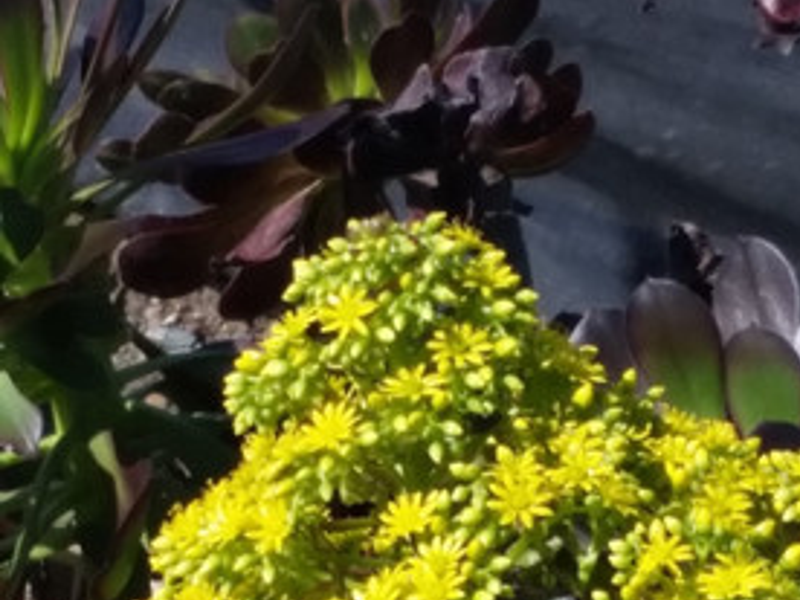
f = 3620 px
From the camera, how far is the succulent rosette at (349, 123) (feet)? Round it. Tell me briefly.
About 4 ft from the camera.

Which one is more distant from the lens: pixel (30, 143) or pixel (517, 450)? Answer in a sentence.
Pixel (30, 143) is more distant.

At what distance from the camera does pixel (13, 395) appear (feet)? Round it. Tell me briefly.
Approximately 4 ft.

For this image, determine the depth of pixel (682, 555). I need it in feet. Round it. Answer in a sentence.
I'd say 3 ft.

